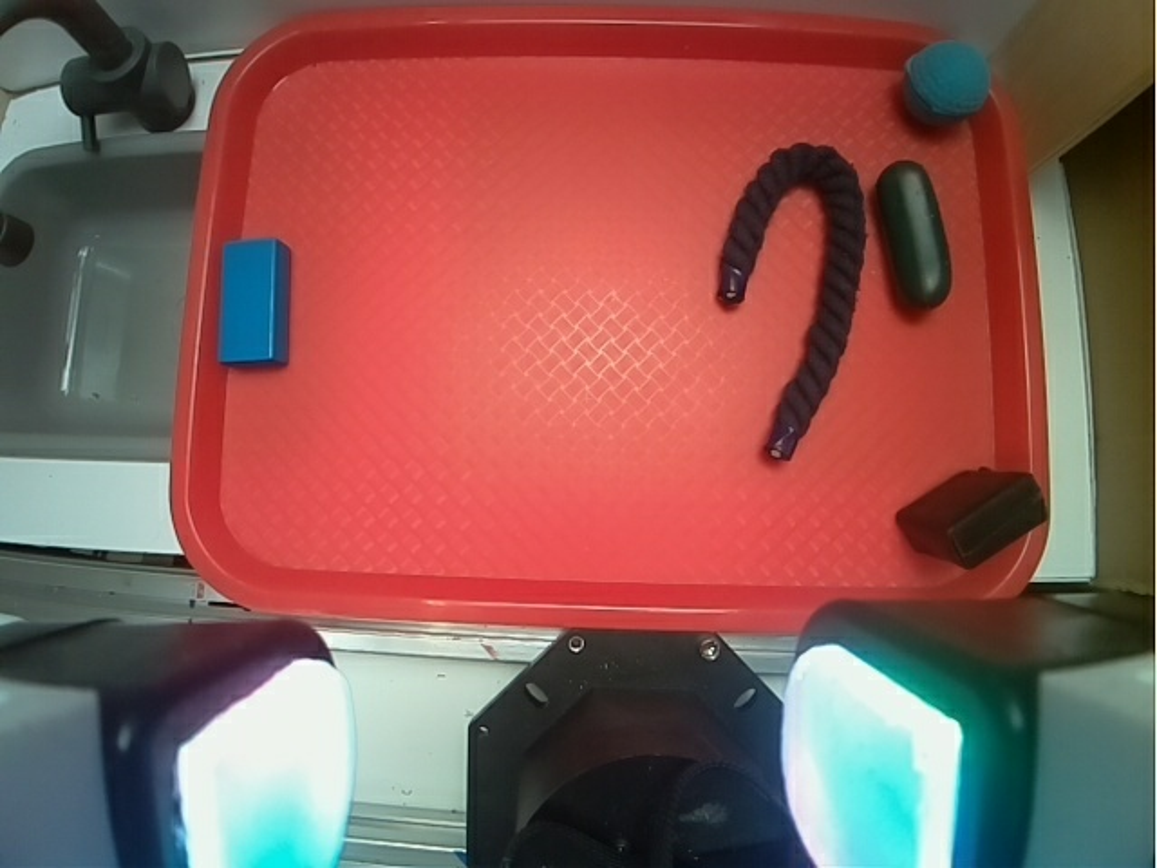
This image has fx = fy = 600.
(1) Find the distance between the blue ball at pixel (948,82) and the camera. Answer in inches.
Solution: Approx. 10.8 in
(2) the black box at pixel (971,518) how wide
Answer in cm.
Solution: Approx. 5.6 cm
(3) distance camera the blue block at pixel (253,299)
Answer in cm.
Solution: Approx. 28.6 cm
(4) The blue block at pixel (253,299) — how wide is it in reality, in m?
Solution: Approx. 0.033 m
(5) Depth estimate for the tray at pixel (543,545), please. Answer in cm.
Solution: Approx. 28.3 cm
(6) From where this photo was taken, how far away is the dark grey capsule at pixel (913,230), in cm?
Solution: Approx. 27.6 cm
